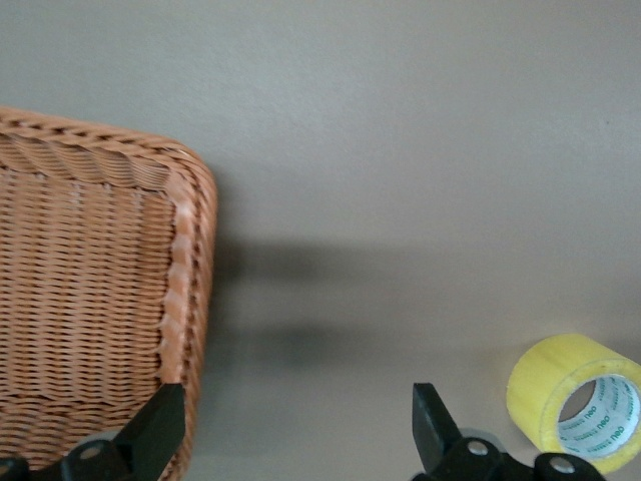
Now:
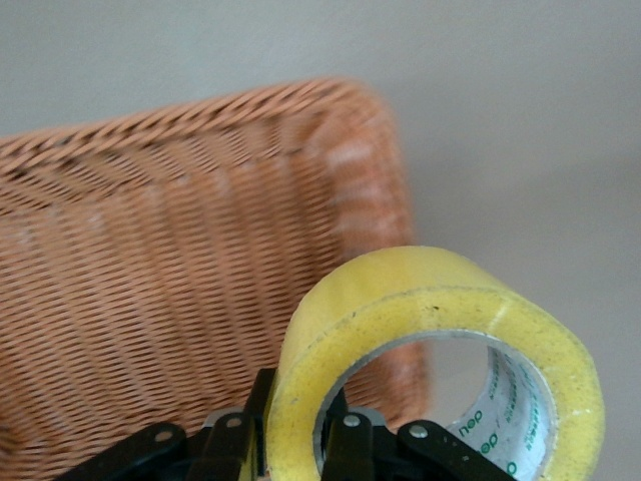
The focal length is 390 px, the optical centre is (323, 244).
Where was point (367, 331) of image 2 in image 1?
moved
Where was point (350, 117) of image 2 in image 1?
[183, 179]
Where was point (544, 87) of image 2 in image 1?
[400, 217]
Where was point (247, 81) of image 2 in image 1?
[134, 117]
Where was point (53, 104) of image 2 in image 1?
out of view
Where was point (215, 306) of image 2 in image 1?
[33, 303]
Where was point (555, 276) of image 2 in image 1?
[373, 389]
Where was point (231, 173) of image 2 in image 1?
[86, 189]
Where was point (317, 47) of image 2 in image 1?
[207, 112]
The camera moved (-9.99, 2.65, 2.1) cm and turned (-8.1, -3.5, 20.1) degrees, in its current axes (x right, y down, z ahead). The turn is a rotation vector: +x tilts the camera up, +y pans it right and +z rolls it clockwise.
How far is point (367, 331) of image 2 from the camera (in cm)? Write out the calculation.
Match in image 1: it moved, so can't triangulate
Depth ≈ 11.5 cm
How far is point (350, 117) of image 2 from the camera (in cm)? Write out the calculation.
Match in image 1: (183, 179)
Lens distortion: small
With the camera's turn undone = (183, 179) rotated by (8.1, 3.5, -20.1) degrees = (183, 173)
Disparity in x = 183 - 350 = -167 px
Pixels from centre = 183 - 323 = -140 px
Depth = (focal length * move right - pixels from centre * move ahead) / disparity = (390 * (-9.99) - (-140) * 2.1) / (-167) = (-3896.1 - (-294)) / (-167) = -3602.1 / (-167) = 21.6 cm
